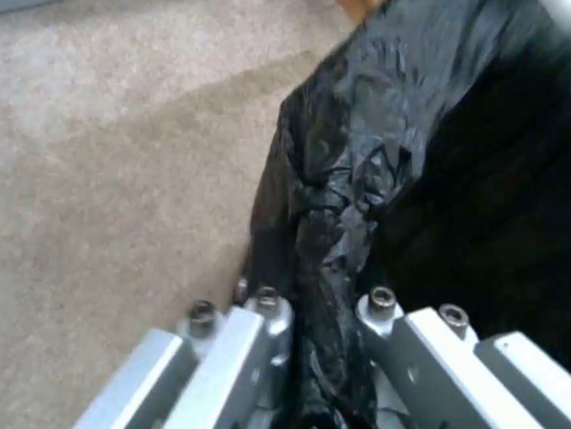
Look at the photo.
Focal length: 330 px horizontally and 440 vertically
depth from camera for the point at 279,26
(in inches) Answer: 23.9 in
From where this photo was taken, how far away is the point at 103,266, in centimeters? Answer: 30.4 cm
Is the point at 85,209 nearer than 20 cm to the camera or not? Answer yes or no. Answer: No
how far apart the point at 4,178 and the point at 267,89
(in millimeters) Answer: 351 mm
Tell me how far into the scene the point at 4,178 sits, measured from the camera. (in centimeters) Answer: 28.7 cm
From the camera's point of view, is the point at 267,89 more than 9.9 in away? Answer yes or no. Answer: Yes
